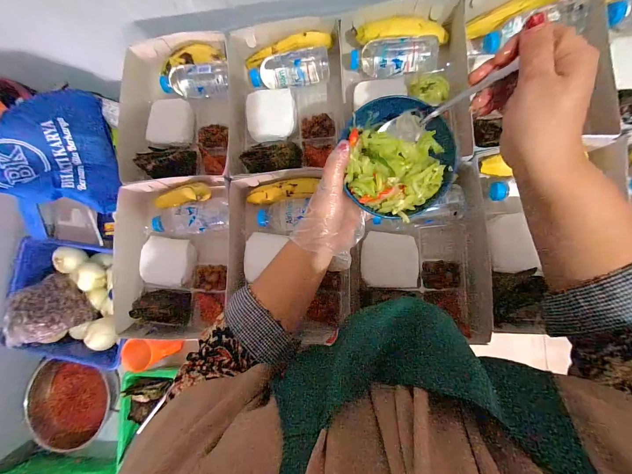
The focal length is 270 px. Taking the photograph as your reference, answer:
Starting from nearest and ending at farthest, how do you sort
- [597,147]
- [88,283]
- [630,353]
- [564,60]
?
[564,60], [630,353], [597,147], [88,283]

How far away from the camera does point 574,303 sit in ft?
0.887

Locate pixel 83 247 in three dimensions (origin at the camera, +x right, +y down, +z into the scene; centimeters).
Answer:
(-65.1, 3.0, 76.5)

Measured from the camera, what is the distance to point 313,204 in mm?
317

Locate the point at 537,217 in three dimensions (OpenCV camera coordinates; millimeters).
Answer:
(218, -19, 269)

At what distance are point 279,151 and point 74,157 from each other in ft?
1.699

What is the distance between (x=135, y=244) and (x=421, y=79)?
1.994 ft

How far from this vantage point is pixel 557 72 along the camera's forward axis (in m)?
0.213

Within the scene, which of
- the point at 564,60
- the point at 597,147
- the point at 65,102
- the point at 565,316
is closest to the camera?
the point at 564,60

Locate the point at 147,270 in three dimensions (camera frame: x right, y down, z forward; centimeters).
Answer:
(-31.1, 6.3, 50.7)

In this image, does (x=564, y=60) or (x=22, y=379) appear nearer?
(x=564, y=60)

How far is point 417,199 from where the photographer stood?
1.047 ft

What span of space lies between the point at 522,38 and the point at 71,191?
85.9 centimetres

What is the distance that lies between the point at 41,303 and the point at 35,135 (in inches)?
15.45

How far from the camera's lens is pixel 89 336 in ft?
2.321

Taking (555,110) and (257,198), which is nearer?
(555,110)

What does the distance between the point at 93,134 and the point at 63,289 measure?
41.5cm

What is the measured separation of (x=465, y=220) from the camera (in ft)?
1.480

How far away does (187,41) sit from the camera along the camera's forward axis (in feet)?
1.716

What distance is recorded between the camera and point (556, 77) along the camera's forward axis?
0.700 ft

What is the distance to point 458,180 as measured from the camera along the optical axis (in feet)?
1.482

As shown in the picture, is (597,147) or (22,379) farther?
(22,379)

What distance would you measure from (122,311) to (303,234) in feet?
1.246
